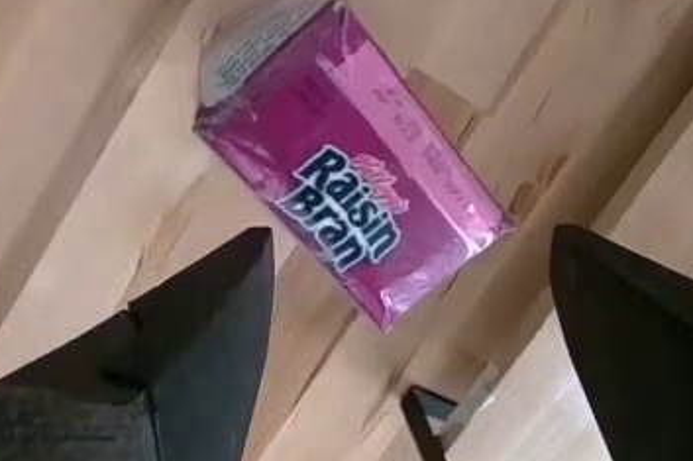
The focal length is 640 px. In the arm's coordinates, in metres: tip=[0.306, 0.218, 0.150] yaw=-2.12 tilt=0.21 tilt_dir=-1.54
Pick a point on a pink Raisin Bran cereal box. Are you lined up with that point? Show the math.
Pink Raisin Bran cereal box: pixel (348, 189)
Spot straight below the gripper: (380, 190)
Gap right in the picture ≈ -0.006 m
Gap up in the picture ≈ 0.001 m
Picture right, in the arm's axes = (cos(yaw), sin(yaw)) = (cos(-2.12), sin(-2.12)) = (-0.522, -0.853)
Picture up, in the arm's axes = (-sin(yaw), cos(yaw)) = (0.853, -0.522)
Move = gap right × picture right + gap up × picture up = -0.006 × (-0.522, -0.853) + 0.001 × (0.853, -0.522) = (0.004, 0.005) m
Goal = tip + move = (0.306, 0.218) + (0.004, 0.005) = (0.310, 0.223) m
Length of the move = √(0.004² + 0.005²) = 0.006 m
Lined up (within 0.02 m)? 0.006 < 0.02, so yes
